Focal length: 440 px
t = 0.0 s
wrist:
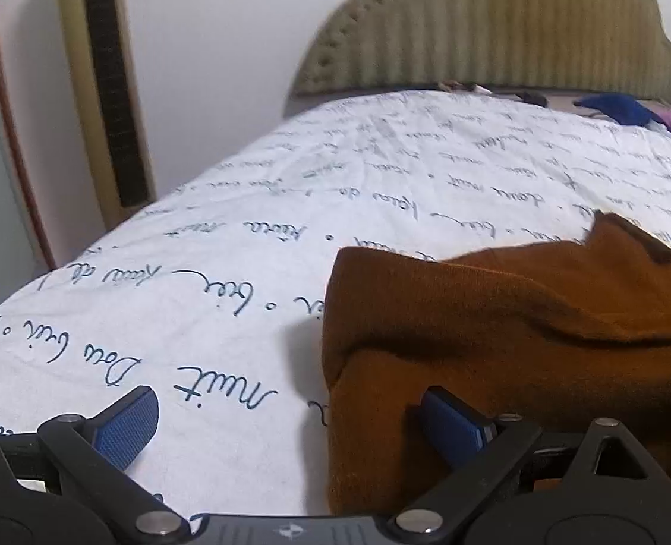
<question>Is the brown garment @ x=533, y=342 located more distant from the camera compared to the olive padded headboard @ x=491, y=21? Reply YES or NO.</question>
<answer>NO</answer>
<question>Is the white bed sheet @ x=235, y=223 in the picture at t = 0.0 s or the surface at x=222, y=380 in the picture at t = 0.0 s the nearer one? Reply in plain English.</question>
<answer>Checking the white bed sheet @ x=235, y=223 in the picture at t = 0.0 s against the surface at x=222, y=380 in the picture at t = 0.0 s, the one with less depth is the surface at x=222, y=380 in the picture at t = 0.0 s.</answer>
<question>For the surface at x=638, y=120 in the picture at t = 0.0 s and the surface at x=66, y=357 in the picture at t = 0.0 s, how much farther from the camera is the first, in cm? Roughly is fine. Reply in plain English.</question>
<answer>Along the optical axis, the surface at x=638, y=120 in the picture at t = 0.0 s lies beyond the surface at x=66, y=357 in the picture at t = 0.0 s by 77 centimeters.</answer>
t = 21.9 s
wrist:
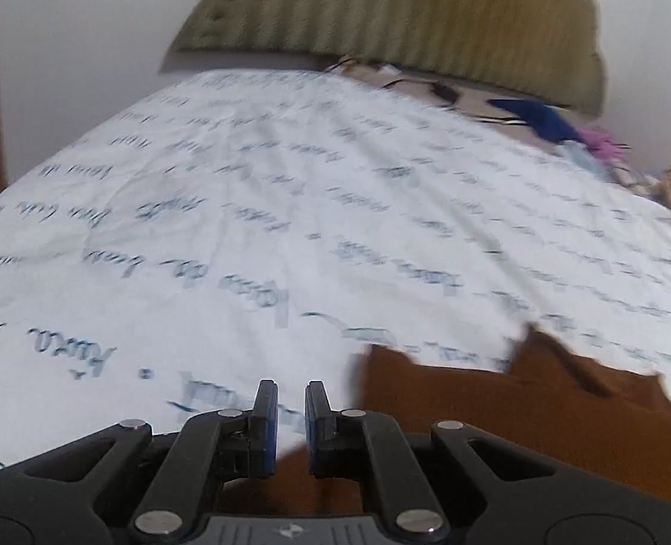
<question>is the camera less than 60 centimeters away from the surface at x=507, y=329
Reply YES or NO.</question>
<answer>YES</answer>
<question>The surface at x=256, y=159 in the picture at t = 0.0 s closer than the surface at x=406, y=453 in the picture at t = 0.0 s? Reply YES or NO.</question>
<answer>NO</answer>
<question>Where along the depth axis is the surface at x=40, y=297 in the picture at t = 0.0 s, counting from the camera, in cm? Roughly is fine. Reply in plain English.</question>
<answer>In camera coordinates, the surface at x=40, y=297 in the picture at t = 0.0 s has a depth of 23 centimeters.</answer>
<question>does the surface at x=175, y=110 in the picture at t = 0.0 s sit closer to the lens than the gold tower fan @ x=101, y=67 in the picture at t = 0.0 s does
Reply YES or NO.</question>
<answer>NO</answer>
